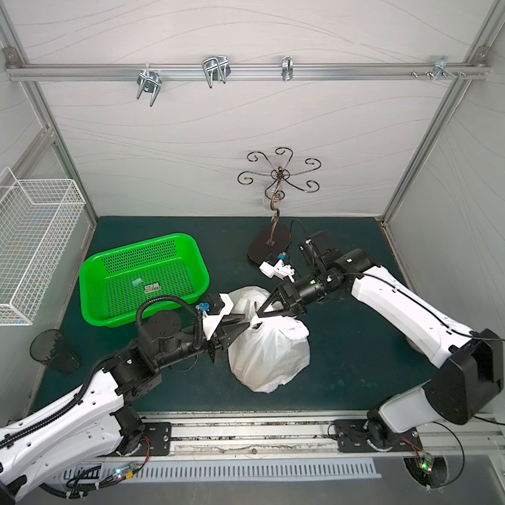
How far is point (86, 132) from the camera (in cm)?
97.2
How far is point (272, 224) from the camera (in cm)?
107.4
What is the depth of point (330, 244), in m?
0.647
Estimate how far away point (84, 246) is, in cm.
119.5
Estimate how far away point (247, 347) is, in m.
0.699
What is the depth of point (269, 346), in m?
0.674
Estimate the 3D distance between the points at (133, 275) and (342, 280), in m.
0.726
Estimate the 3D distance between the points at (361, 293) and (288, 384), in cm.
40.4
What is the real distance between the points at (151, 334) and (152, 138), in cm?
70.0
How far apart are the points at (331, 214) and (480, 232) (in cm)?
52.7
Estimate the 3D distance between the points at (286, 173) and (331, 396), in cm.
63.7
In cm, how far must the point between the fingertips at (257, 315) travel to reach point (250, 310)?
3.4
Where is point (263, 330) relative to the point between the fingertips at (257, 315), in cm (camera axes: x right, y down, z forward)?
1.1, 3.0, -1.8
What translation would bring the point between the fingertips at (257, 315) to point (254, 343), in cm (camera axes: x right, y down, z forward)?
-0.7, 6.2, -0.3
